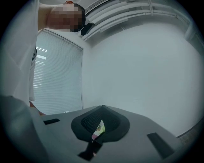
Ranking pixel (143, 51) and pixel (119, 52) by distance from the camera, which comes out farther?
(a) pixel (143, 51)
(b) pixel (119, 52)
b
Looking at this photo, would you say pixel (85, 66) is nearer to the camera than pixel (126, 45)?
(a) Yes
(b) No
b
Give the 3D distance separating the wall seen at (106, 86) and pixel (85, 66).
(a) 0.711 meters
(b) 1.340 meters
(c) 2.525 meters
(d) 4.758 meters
a
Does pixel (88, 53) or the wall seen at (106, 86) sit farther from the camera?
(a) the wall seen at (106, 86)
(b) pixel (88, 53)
b
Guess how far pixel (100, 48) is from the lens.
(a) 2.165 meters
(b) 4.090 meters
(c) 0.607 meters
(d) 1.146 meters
d
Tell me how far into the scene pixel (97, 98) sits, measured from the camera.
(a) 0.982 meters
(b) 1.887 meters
a
